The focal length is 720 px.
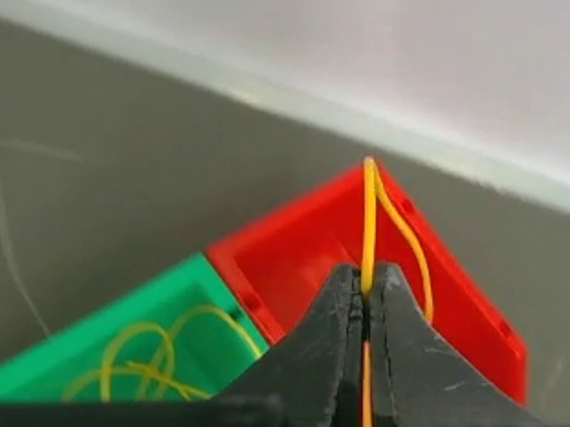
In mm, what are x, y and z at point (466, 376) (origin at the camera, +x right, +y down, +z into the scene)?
(22, 20, 86)

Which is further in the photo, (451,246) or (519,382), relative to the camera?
(451,246)

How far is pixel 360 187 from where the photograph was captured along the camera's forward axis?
410 mm

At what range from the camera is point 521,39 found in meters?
0.446

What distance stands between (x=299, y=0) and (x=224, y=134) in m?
0.103

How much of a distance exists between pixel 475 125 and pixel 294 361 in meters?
0.465

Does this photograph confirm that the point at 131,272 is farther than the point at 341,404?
Yes

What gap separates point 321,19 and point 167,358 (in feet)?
0.771

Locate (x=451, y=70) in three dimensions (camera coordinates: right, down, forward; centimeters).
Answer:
(11.5, -9.9, 48.3)

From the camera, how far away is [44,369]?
320 mm

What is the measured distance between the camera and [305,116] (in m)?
0.519

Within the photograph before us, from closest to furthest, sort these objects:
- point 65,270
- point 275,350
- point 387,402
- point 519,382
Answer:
point 387,402, point 275,350, point 519,382, point 65,270

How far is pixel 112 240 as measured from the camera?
0.440m

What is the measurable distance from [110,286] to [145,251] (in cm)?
3.0

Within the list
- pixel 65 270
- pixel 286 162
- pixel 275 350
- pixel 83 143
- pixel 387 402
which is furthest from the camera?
pixel 286 162

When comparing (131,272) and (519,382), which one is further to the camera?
(131,272)

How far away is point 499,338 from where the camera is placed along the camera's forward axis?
15.40 inches

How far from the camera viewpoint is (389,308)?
0.372ft

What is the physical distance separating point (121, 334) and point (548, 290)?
31.4cm

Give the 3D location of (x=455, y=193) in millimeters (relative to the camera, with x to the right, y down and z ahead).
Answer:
(127, -15, 523)

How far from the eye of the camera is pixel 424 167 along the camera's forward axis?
0.527 metres

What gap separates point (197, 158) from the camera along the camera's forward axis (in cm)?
47.9

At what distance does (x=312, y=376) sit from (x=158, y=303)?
266 mm
